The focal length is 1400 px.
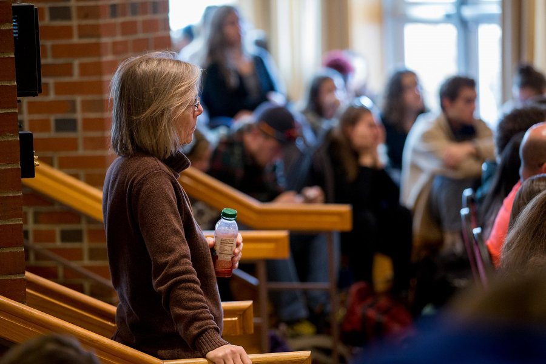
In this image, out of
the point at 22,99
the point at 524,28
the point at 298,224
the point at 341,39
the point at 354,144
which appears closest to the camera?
the point at 22,99

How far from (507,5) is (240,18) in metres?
3.28

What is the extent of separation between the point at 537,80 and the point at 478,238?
17.0ft

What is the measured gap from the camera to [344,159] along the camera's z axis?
8.37m

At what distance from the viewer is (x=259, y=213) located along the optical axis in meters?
6.72

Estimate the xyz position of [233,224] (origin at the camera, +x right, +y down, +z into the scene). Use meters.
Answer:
(-0.11, 0.11, 3.77)

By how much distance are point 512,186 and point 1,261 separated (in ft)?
8.54

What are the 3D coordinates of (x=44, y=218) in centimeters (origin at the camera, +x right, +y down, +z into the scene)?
(-92, 15, 566)

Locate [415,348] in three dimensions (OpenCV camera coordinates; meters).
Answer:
(0.14, 0.17, 1.39)

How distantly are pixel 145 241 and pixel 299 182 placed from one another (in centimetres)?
503

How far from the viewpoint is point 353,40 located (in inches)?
599

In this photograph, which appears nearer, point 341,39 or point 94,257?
point 94,257

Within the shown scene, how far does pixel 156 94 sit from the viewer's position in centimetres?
341

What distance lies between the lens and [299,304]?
7573mm

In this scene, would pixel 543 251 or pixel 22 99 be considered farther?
pixel 22 99

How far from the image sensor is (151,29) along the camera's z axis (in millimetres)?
6234

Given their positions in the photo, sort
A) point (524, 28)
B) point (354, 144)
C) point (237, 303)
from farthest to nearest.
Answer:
point (524, 28) → point (354, 144) → point (237, 303)

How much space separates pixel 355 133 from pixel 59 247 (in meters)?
3.07

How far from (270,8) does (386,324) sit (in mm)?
8429

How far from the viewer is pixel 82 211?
5.22 metres

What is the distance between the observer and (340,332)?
7.84 m

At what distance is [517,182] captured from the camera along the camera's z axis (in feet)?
18.1

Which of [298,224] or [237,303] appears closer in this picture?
[237,303]
